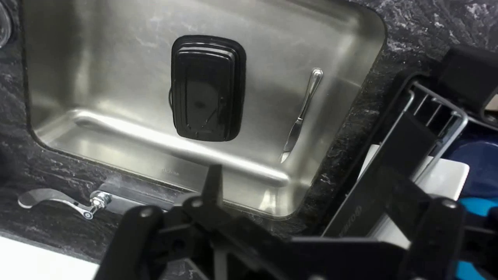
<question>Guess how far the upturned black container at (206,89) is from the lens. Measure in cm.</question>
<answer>About 57.4 cm.</answer>
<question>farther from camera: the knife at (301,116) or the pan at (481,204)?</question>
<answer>The knife is further away.</answer>
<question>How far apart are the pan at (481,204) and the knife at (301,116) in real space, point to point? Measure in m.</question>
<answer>0.356 m</answer>
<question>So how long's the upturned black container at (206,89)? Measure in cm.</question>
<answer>close to 21.9 cm</answer>
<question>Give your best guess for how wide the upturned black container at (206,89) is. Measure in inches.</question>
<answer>Something like 6.0 in.</answer>
